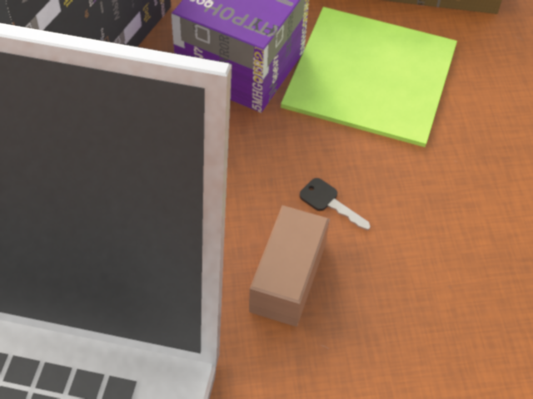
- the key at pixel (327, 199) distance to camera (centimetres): 59.4
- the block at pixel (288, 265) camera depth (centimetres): 53.0
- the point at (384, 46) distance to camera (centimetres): 67.4
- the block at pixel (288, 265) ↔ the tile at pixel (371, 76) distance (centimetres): 19.2
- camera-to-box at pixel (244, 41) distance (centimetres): 59.0
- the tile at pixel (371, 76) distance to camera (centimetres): 65.7
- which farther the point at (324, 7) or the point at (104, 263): point at (324, 7)
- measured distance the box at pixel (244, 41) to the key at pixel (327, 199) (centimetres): 11.7
